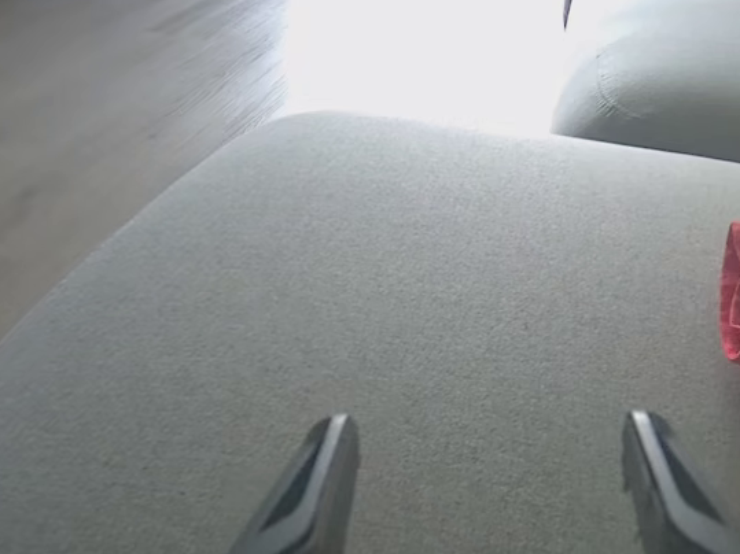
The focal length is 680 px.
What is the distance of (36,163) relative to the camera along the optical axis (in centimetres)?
125.7

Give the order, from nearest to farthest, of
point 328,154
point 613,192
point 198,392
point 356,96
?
point 198,392 < point 613,192 < point 328,154 < point 356,96

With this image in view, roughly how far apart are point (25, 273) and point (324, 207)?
0.776m

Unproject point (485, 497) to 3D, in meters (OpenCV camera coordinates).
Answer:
(0.039, 0.075, 0.222)

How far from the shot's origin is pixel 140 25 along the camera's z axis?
1815 mm

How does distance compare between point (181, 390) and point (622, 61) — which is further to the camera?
point (622, 61)

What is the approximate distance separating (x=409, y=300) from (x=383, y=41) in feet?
5.310

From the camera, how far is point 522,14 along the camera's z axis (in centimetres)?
205.0

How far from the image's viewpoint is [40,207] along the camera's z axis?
1.147 meters

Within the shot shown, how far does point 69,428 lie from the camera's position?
0.868 ft

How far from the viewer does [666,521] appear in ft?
0.246

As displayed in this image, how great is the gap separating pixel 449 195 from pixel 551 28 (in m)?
1.807

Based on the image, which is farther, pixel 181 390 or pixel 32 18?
pixel 32 18

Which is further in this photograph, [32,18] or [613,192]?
[32,18]

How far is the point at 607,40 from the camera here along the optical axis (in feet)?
2.459

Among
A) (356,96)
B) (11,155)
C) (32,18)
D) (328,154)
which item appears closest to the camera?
(328,154)

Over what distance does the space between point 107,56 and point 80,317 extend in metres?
1.480

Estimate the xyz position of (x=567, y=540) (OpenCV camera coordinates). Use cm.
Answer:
(6.4, 8.6, 20.7)

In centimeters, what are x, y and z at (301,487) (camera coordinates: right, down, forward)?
(-0.9, 2.8, 8.9)

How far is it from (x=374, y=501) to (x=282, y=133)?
0.325 metres

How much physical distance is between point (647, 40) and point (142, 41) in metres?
1.338

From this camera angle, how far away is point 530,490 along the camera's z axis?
0.222 meters

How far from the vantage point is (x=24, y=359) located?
0.310m
